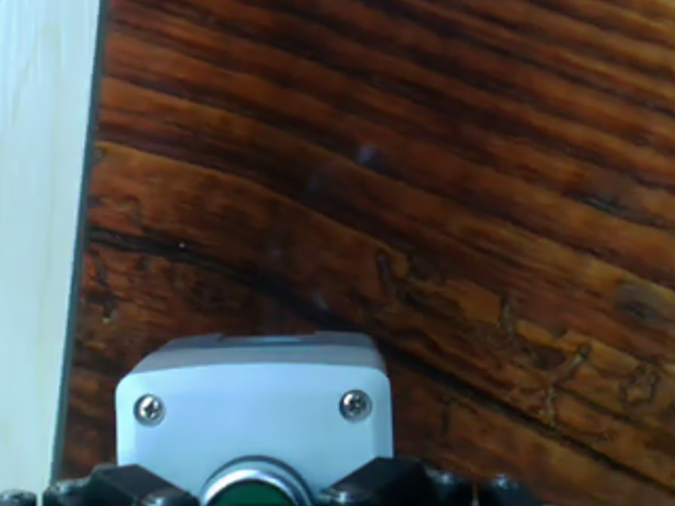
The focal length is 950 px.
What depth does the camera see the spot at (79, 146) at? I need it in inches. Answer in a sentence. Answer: The spot at (79, 146) lies at roughly 11.6 in from the camera.
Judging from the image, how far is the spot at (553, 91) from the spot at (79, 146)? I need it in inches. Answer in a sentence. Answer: The direct distance between the spot at (553, 91) and the spot at (79, 146) works out to 13.0 in.
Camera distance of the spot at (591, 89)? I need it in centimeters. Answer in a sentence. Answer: The spot at (591, 89) lies at roughly 54.6 cm from the camera.
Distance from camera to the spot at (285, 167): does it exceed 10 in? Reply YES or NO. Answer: YES
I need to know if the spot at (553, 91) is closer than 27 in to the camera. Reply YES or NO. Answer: YES
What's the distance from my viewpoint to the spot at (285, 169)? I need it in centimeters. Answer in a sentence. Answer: Relative to the camera, the spot at (285, 169) sits at a depth of 55.6 cm.
